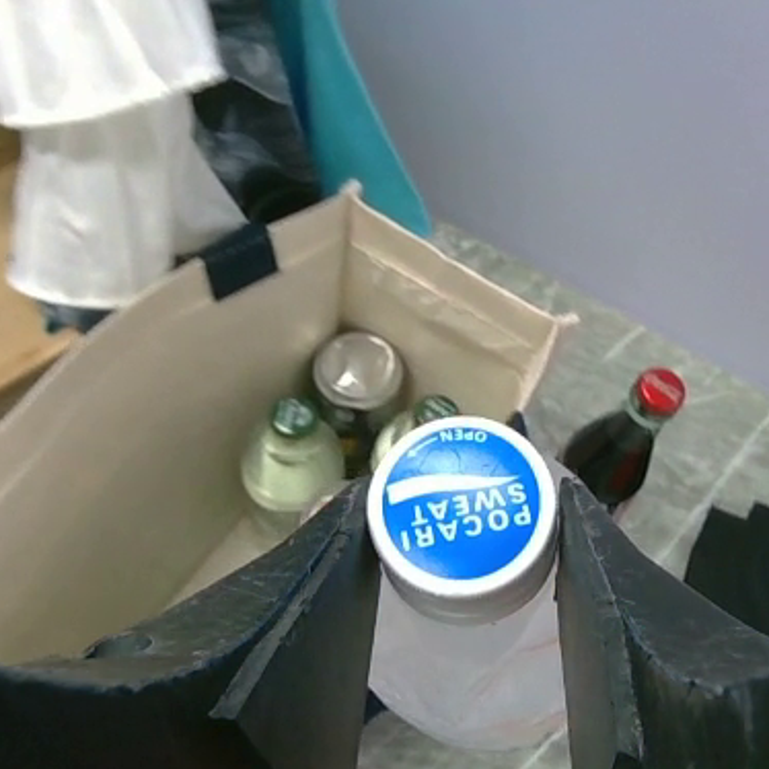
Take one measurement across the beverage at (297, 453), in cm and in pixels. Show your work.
Real span ≈ 6.7 cm
Edges: (251, 497), (328, 426)
Span in the image = √((328 − 251)² + (497 − 426)²) = 105 px
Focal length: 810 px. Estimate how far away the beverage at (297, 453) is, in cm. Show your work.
Distance from the camera = focal length × real span ÷ span in the image = 810 × 6.7 ÷ 105 = 51.7 cm
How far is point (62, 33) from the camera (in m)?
0.31
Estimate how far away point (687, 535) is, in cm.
67.0
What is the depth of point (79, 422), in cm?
37.6
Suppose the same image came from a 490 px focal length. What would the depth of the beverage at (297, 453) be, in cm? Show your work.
Distance from the camera = focal length × real span ÷ span in the image = 490 × 6.7 ÷ 105 = 31.3 cm
